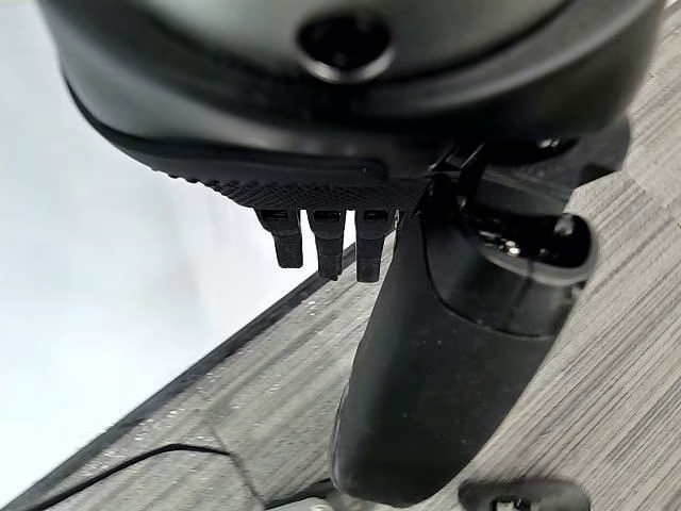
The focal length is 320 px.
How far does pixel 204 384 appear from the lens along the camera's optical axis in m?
0.481

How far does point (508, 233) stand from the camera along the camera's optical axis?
48 millimetres

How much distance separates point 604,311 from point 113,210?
2.164 ft

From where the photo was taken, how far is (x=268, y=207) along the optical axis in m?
0.096

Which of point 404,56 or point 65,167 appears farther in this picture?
point 65,167

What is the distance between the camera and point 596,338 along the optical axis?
1.737 feet

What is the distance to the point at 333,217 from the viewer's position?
0.126 meters

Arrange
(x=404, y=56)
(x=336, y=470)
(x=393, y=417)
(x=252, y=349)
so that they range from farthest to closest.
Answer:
1. (x=252, y=349)
2. (x=336, y=470)
3. (x=393, y=417)
4. (x=404, y=56)

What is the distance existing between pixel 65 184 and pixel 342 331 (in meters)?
0.411

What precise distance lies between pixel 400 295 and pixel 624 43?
0.047m

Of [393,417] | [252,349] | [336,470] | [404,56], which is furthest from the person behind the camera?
[252,349]

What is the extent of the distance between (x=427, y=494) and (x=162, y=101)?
0.405ft

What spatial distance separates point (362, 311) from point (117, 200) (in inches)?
15.62

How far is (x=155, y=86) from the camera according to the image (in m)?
0.040

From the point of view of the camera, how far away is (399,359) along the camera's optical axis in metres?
0.070

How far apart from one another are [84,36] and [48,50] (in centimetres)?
7.6

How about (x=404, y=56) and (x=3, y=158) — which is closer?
(x=404, y=56)

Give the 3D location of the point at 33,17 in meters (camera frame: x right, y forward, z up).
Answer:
(-0.080, 0.077, 0.062)

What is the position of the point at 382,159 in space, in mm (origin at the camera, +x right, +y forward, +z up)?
(4, 46, 15)

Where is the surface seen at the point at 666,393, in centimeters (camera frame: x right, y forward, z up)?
(51.0, 52.5, -20.6)

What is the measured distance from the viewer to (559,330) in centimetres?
5.8

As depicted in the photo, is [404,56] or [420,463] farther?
[420,463]

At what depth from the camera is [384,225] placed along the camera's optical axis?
0.131 m
